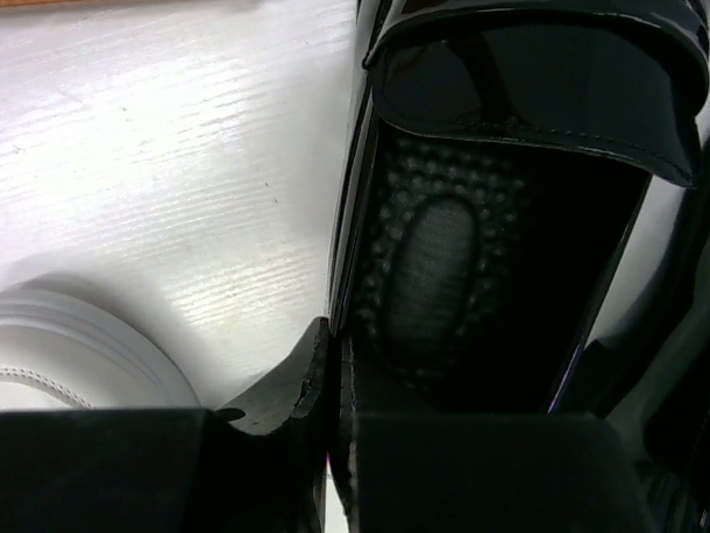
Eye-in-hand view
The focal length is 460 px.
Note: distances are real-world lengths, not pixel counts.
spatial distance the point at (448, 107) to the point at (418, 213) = 6 cm.
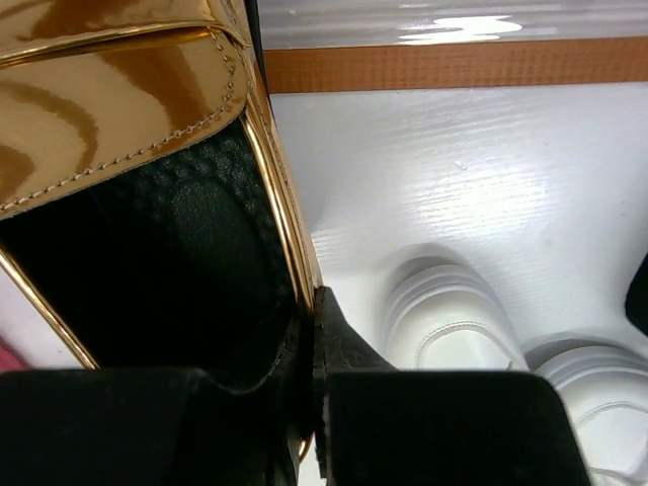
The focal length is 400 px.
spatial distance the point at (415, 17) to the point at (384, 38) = 2 cm.
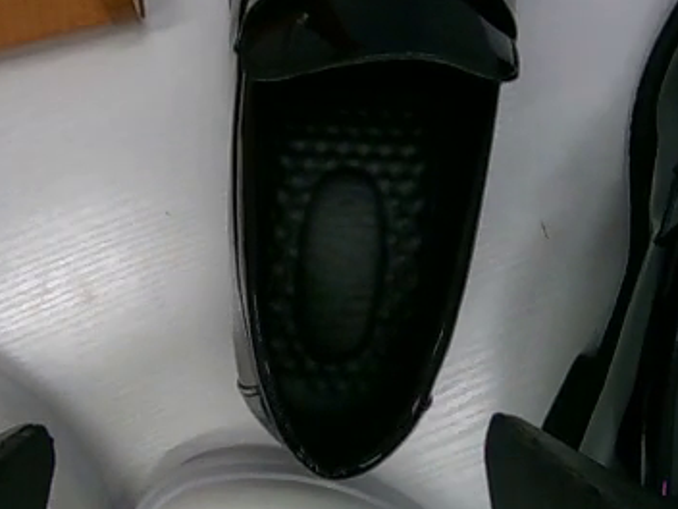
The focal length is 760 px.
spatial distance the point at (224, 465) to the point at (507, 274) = 14 cm.
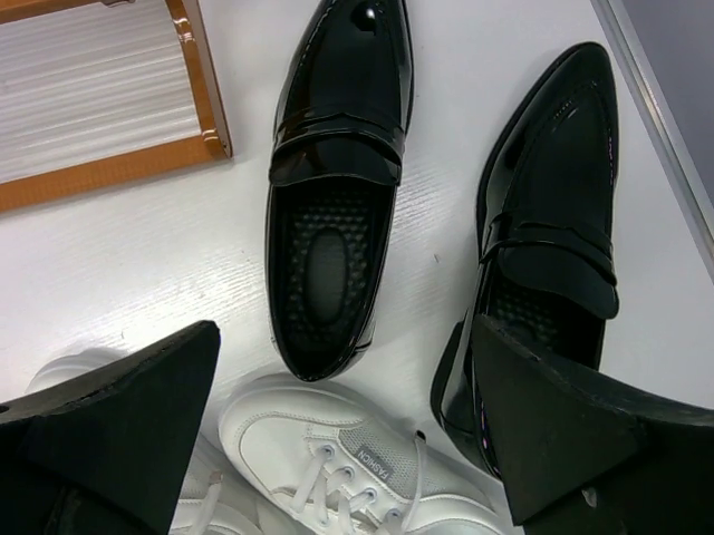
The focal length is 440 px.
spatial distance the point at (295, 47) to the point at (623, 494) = 36 cm.
